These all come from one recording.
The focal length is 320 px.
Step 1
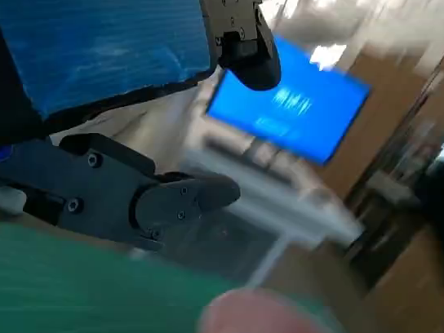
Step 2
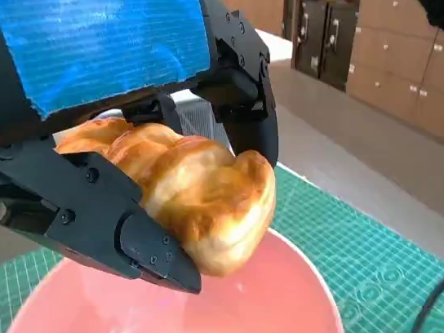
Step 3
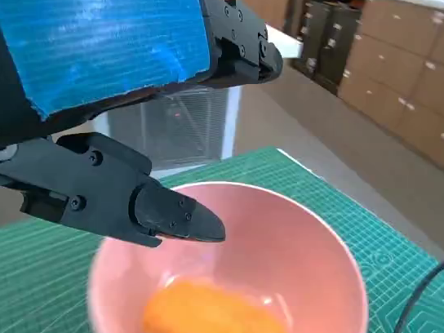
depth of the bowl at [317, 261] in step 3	0.27 metres
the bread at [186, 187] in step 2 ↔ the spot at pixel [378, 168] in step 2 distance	1.81 metres
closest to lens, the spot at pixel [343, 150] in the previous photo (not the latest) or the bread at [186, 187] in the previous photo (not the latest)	the bread at [186, 187] in the previous photo (not the latest)
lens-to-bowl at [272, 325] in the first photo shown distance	0.40 metres
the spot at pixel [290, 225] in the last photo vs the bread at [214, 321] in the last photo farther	the spot at pixel [290, 225] in the last photo
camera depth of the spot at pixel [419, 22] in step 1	3.20 metres
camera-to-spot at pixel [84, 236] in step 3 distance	0.37 metres
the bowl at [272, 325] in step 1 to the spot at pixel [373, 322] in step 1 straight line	2.26 metres
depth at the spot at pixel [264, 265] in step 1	1.57 metres
